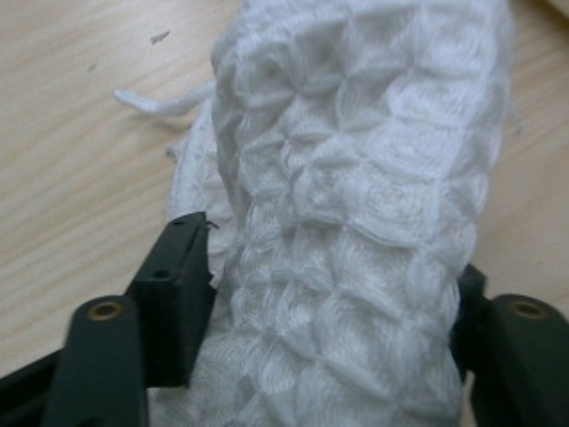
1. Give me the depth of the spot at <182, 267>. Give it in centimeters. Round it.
8
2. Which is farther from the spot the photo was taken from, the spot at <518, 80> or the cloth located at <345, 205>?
spot at <518, 80>
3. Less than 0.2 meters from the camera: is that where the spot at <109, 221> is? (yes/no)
Yes.
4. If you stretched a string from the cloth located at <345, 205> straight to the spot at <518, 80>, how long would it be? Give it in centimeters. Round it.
12
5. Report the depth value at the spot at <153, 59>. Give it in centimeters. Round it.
17
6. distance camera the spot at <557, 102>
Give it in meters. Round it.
0.14
